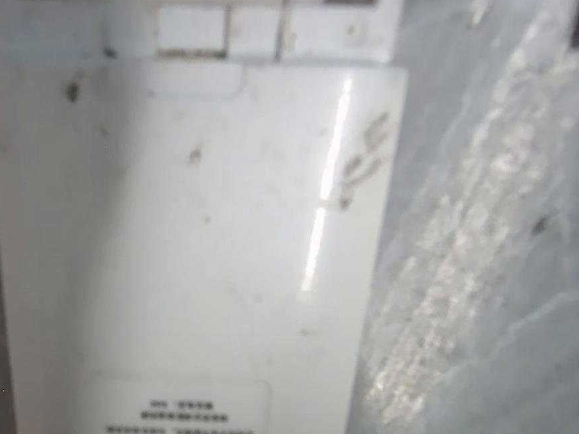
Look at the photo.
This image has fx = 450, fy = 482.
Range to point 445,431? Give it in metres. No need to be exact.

It's 0.09 metres away.

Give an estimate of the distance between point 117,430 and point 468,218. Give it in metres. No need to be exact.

Roughly 0.07 metres in a straight line.

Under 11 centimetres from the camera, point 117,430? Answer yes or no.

Yes

